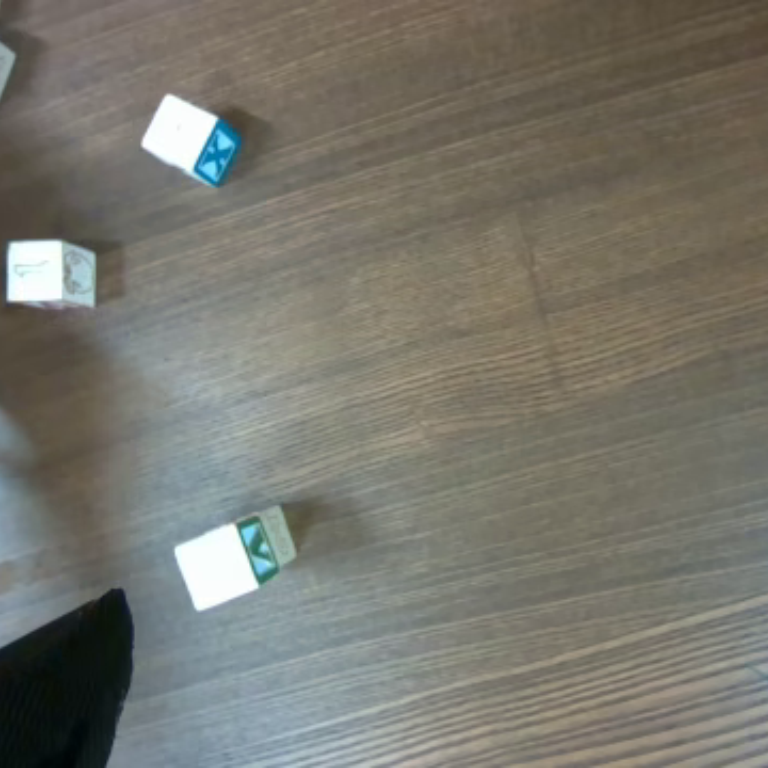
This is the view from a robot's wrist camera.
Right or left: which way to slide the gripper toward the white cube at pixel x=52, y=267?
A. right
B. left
B
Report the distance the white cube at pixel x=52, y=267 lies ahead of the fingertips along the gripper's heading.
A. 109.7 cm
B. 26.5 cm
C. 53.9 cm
B
